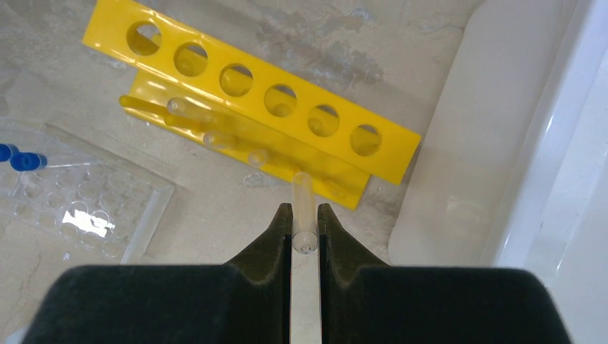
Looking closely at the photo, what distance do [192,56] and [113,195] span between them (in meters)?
0.168

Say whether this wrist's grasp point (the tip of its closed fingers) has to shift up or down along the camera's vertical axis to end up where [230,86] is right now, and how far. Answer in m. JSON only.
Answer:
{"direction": "up", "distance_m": 0.076}

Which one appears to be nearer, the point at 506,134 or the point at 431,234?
the point at 506,134

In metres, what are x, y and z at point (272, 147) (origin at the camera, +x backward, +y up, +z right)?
(-0.283, 0.026, -0.034)

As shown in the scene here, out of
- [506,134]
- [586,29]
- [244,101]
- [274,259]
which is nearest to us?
[274,259]

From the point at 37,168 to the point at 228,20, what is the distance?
0.193 meters

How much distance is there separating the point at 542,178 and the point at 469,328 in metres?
0.132

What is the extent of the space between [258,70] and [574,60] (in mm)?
164

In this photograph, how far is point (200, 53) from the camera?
0.668ft

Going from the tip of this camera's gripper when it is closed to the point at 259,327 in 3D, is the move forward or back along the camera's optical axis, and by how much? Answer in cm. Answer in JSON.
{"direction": "back", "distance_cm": 10.3}

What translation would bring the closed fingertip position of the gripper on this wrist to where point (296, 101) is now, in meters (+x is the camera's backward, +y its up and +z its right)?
(-0.057, 0.066, -0.007)

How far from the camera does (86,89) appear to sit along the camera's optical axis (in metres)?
0.280

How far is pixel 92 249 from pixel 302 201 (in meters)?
0.261

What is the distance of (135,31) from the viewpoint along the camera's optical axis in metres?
0.198

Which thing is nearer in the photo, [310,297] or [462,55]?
[462,55]

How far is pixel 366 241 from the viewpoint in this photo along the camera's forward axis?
313 millimetres

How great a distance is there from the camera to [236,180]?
29.8 cm

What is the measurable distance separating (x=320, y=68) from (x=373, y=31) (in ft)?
0.204

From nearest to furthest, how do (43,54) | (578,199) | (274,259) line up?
(274,259), (43,54), (578,199)

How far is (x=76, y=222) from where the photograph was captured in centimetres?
28.9

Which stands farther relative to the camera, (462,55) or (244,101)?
(462,55)

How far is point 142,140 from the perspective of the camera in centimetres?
28.8

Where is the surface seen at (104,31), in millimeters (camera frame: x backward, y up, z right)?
(-194, 92, -130)

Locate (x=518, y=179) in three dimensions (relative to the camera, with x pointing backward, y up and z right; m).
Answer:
(-0.134, -0.001, 0.092)

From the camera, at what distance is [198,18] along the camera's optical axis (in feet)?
0.926

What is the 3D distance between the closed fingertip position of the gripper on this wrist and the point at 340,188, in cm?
14.5

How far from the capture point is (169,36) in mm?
197
